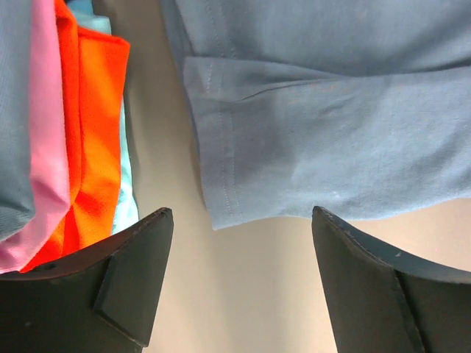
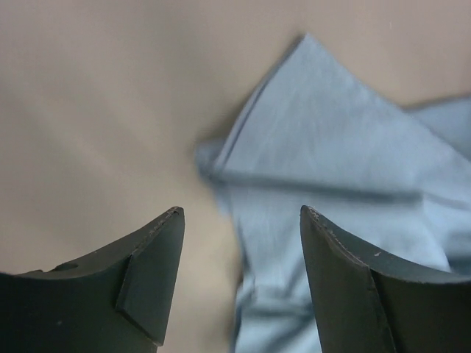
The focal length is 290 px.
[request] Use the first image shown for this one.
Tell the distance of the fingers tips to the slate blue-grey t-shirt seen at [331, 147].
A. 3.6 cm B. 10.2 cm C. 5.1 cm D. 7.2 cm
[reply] D
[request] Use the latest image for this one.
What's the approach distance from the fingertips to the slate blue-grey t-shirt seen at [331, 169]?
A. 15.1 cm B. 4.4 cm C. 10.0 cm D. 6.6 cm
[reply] D
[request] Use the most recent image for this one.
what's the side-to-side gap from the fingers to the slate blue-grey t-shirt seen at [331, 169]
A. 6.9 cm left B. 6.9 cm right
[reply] B
